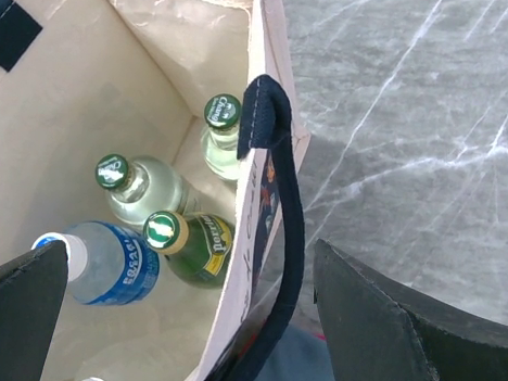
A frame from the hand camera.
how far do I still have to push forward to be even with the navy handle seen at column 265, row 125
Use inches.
2.7 inches.
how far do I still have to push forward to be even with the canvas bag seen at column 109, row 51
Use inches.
8.6 inches.
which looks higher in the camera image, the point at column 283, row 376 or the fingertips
The fingertips.
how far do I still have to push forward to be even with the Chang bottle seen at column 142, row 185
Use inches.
5.4 inches.
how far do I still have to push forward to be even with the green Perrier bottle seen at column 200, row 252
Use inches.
3.7 inches.
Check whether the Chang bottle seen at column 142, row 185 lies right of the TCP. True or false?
False.
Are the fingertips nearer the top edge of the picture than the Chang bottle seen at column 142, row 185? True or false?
False.
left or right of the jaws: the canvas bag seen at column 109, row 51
Left.
